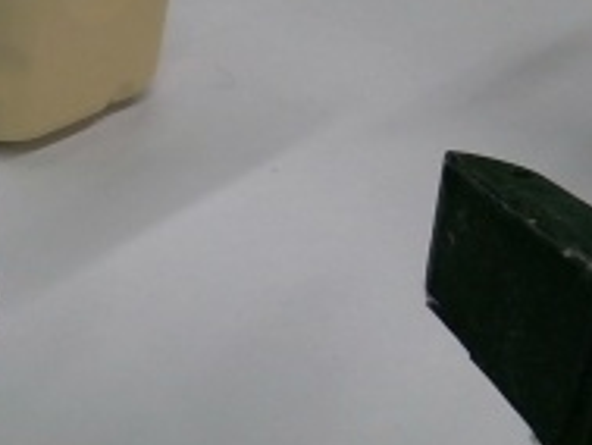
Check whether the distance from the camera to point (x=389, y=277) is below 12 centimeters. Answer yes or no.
no
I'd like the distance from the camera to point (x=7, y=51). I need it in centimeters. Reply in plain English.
Point (x=7, y=51) is at a depth of 18.9 centimeters.
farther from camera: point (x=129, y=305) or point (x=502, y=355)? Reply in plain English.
Between point (x=129, y=305) and point (x=502, y=355), the one lying at greater depth is point (x=129, y=305).
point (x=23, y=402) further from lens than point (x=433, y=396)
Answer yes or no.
no
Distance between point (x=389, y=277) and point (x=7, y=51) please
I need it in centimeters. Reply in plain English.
A straight line from point (x=389, y=277) to point (x=7, y=51) would be 13.7 centimeters long.
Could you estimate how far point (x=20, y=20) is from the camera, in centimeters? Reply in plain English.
Seen from the camera, point (x=20, y=20) lies at a depth of 18.3 centimeters.
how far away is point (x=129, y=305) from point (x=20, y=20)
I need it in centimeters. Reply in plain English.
In the real scene, point (x=20, y=20) and point (x=129, y=305) are separated by 8.8 centimeters, point to point.
